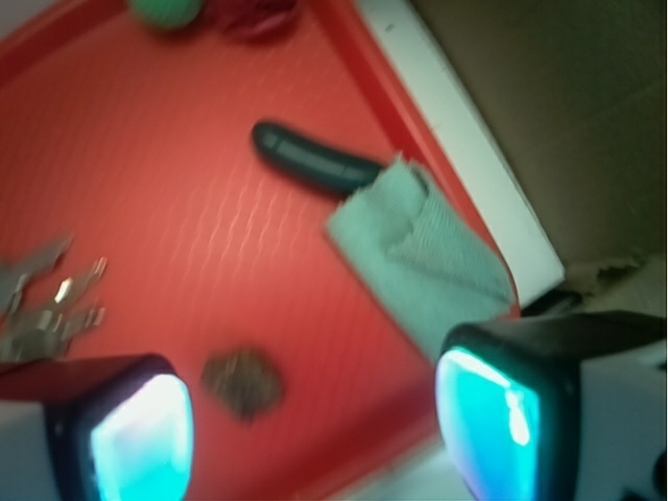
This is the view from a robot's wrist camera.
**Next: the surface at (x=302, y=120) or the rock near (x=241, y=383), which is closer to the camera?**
The rock near (x=241, y=383)

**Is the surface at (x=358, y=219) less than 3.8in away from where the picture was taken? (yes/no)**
No

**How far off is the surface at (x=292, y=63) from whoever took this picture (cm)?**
Approximately 20.1cm

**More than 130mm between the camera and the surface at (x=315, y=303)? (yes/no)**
Yes

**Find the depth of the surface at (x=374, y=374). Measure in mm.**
Approximately 187mm

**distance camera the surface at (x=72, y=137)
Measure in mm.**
Approximately 189mm

